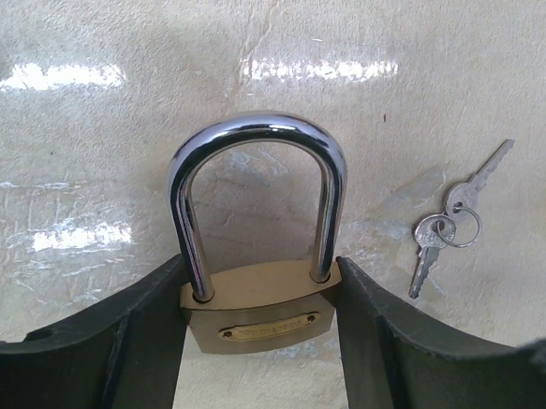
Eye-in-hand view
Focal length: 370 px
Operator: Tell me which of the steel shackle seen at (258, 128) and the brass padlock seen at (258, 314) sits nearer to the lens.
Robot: It looks like the steel shackle is nearer.
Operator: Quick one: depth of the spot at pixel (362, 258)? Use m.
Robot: Looks like 0.167 meters.
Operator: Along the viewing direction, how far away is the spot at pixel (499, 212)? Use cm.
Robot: Estimated at 17.3 centimeters.
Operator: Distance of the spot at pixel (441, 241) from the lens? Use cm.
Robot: 17.1 centimeters from the camera.
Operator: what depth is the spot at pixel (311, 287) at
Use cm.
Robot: Approximately 12.2 centimeters.
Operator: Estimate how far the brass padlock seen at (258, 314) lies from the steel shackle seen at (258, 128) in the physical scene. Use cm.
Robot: It comes to 6.6 centimeters.
